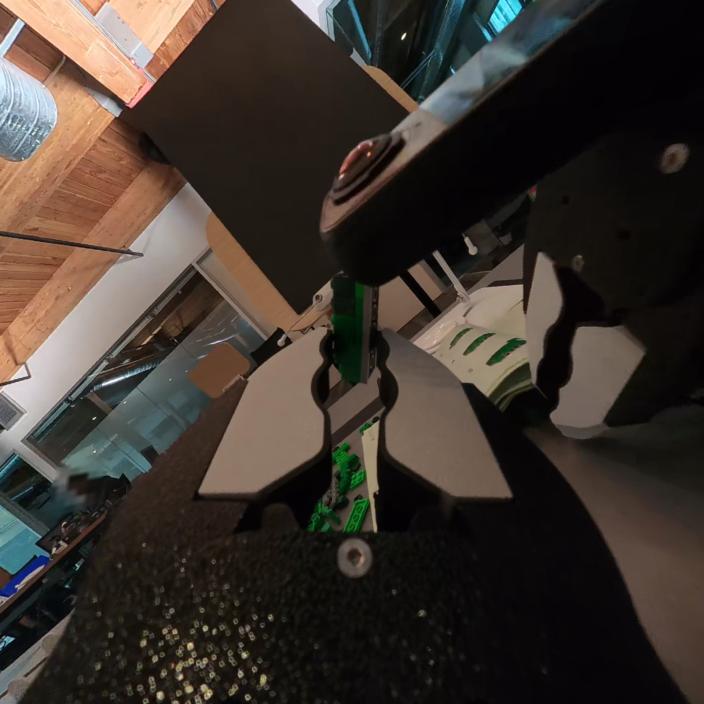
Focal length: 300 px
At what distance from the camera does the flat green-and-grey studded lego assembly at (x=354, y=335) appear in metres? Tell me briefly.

About 0.13 metres.

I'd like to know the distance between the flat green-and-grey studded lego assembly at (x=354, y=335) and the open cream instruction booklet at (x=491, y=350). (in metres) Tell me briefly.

Roughly 0.17 metres in a straight line.

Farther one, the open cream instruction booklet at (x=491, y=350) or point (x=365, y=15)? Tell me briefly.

That would be point (x=365, y=15).

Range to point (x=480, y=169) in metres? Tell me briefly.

It's roughly 0.06 metres from the lens.

